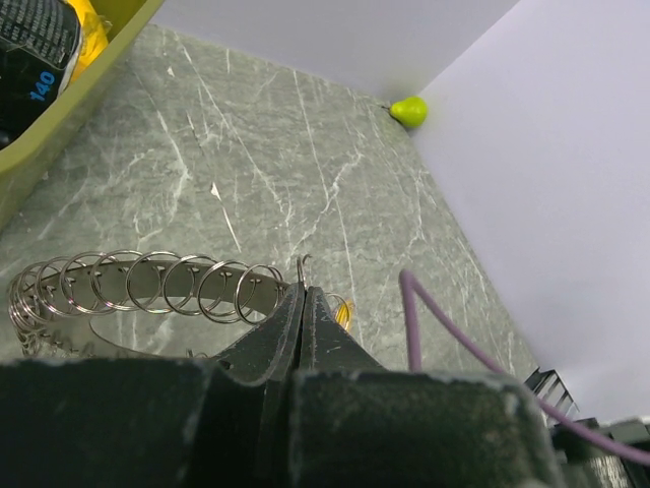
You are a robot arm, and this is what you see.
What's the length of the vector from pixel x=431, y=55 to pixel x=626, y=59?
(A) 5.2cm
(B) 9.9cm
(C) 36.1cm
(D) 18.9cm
(C) 36.1cm
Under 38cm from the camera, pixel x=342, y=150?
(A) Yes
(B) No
(B) No
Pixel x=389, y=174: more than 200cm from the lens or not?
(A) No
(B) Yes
(A) No
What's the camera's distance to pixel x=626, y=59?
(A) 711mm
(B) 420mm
(A) 711mm
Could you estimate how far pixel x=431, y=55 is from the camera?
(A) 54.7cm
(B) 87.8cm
(B) 87.8cm
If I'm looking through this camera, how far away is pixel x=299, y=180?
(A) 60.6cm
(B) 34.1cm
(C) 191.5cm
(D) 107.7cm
(A) 60.6cm
